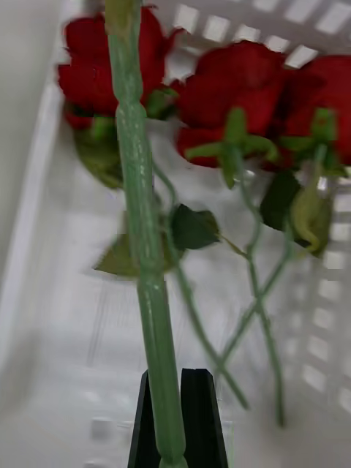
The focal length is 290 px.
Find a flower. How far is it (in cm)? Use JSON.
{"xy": [255, 78], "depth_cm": 17.7}
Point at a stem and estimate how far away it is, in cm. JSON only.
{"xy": [186, 293], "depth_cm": 23.6}
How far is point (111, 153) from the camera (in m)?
0.22
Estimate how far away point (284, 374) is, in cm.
24.8
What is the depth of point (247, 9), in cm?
19.8
